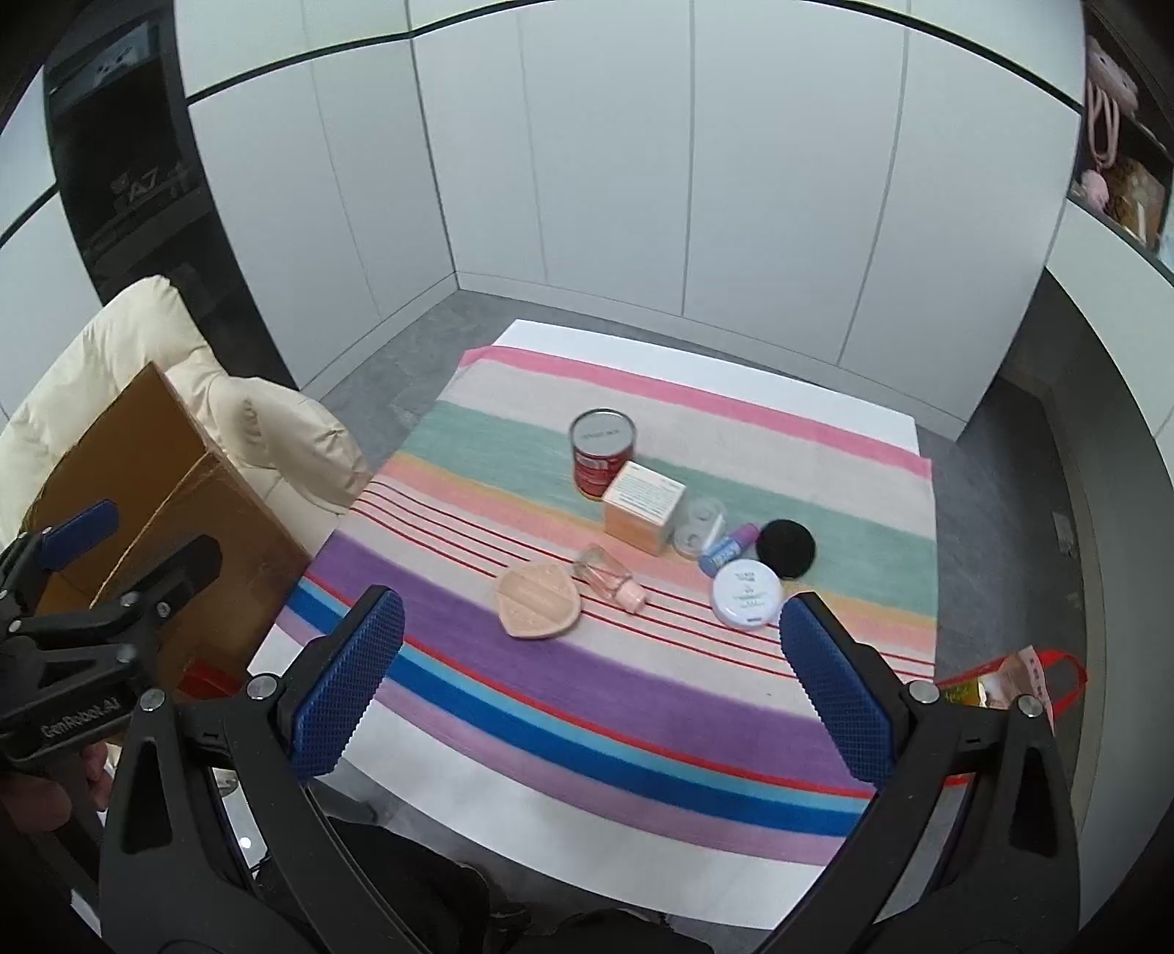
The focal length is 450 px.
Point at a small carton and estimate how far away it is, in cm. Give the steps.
Position in the image: (642, 498)
Edge pixels: (624, 540), (656, 472)
Apparent size = √((656 - 624)² + (540 - 472)²) = 75 px
Real size ≈ 6.1 cm
Depth = focal length · real size / apparent size = 450 · 6.1 / 75 = 36.6 cm
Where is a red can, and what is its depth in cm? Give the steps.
Position in the image: (601, 435)
Edge pixels: (572, 454), (632, 454)
Apparent size = 632 - 572 = 60 px
Real size ≈ 4.9 cm
Depth = focal length · real size / apparent size = 450 · 4.9 / 60 = 36.8 cm
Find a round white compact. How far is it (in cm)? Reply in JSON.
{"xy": [748, 591], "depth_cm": 32.3}
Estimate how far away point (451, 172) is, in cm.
123.1
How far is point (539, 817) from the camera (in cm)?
23.5
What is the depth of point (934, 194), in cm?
63.3
